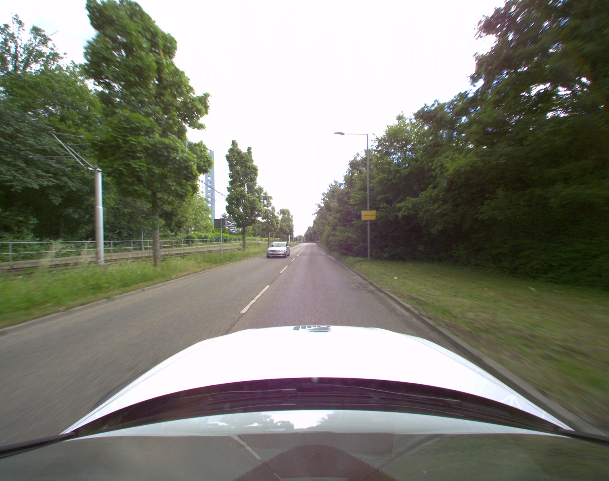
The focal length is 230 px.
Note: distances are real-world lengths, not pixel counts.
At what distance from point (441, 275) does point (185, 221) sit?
34.4 m

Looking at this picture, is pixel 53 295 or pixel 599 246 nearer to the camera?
pixel 53 295

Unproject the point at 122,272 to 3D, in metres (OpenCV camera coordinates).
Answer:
(-6.06, 1.07, 7.43)

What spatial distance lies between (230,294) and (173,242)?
30.9 m

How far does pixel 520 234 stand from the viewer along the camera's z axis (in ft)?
27.9

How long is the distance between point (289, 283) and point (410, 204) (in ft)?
21.0

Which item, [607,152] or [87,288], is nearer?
[87,288]

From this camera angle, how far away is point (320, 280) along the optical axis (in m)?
8.66

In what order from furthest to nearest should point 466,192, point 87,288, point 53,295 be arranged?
point 466,192 → point 87,288 → point 53,295

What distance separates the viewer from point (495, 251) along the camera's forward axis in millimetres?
9151

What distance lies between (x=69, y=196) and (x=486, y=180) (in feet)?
94.2

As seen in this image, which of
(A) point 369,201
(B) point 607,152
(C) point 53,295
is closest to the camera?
(C) point 53,295

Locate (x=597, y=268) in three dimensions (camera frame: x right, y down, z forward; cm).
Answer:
(757, 75, 596)

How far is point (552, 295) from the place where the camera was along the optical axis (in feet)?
17.3

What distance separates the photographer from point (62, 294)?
523 centimetres

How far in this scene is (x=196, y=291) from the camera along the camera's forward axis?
22.6 feet

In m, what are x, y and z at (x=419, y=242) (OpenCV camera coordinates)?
(7.01, 0.22, 14.46)

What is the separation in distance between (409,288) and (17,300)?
8.63m

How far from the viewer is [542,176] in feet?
20.9

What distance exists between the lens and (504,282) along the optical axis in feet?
23.1

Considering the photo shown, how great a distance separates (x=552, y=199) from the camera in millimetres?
5742

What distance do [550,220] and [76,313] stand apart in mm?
14901

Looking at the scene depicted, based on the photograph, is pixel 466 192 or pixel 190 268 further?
pixel 190 268
